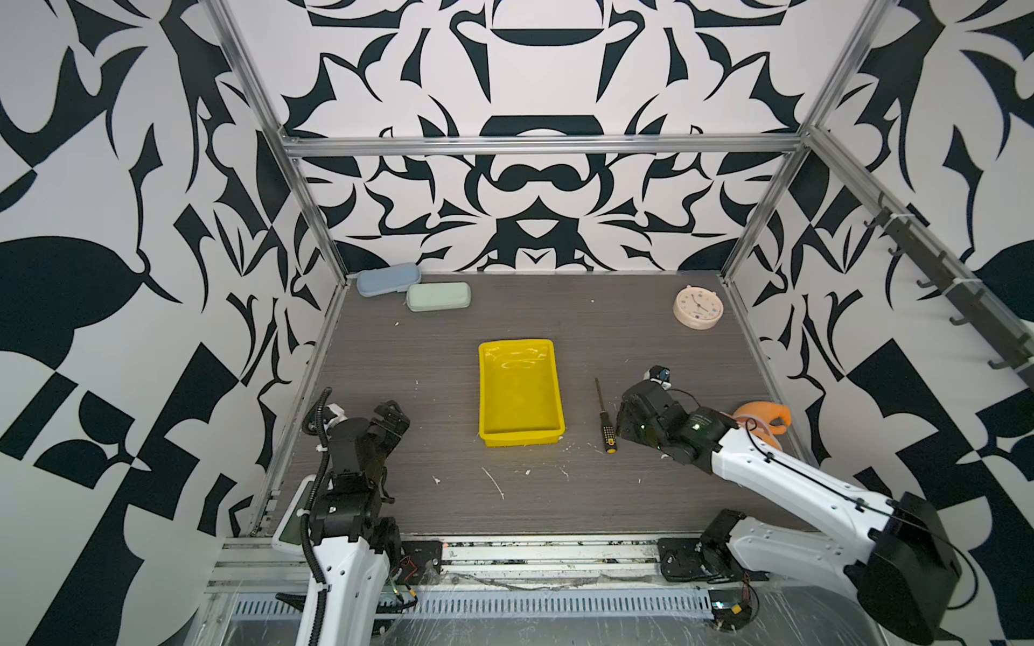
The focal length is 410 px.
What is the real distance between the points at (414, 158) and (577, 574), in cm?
96.5
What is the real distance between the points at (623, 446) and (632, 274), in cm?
56.3
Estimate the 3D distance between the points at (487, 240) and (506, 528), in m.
0.749
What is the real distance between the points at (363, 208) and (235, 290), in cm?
40.1
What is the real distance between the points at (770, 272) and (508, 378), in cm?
74.8
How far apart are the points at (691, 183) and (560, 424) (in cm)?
70.0
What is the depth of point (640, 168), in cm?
102.5
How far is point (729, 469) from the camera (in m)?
0.543
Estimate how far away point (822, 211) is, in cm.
90.3
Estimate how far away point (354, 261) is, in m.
1.256
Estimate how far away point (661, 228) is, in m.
1.158
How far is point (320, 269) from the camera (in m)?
1.174
